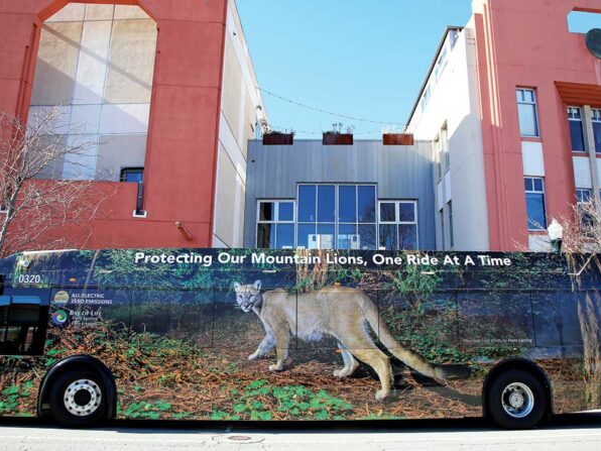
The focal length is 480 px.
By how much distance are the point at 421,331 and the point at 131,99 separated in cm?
1469

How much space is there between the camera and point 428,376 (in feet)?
26.6

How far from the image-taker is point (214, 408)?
7870mm

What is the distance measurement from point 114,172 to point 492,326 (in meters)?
14.3

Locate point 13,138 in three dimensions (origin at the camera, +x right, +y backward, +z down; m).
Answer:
(-9.38, -15.86, -2.84)

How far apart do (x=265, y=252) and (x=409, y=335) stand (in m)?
2.85

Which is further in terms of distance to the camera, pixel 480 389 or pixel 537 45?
pixel 537 45

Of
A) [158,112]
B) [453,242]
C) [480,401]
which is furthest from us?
[453,242]

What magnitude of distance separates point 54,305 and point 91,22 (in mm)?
15039

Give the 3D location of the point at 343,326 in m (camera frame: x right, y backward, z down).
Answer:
(0.73, -8.22, 1.71)

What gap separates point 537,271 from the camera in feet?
28.6

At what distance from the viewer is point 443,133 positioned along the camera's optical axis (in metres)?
22.6

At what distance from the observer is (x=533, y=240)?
56.3 ft

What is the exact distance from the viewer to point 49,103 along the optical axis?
18521mm

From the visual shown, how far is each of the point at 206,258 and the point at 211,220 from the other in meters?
7.96

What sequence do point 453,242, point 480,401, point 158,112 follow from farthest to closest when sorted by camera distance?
point 453,242, point 158,112, point 480,401

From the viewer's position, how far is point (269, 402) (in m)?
7.90

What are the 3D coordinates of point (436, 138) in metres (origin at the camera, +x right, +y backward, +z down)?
(6.58, -23.47, -4.20)

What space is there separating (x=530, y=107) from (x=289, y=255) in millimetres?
14601

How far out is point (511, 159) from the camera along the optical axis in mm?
17796

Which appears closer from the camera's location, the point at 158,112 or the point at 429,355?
the point at 429,355

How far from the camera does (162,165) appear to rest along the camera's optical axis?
16.4 m
